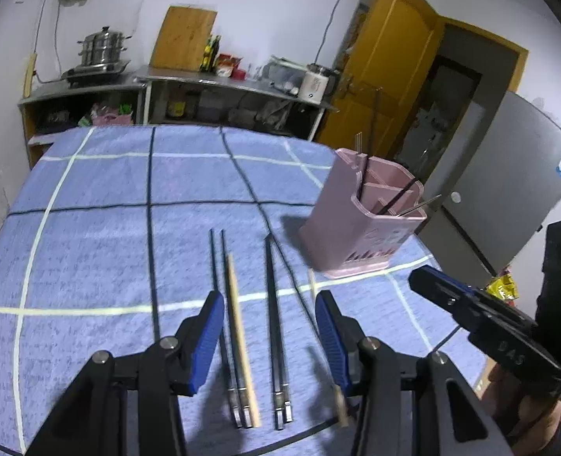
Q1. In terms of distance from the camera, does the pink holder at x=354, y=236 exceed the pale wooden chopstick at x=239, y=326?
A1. Yes

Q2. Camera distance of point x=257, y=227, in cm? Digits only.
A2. 33.5

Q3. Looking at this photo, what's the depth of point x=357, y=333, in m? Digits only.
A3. 0.080

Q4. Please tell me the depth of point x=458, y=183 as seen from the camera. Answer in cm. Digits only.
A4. 95.5

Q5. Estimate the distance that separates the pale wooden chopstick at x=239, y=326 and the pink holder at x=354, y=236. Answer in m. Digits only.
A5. 0.161

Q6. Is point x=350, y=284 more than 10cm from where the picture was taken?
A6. Yes

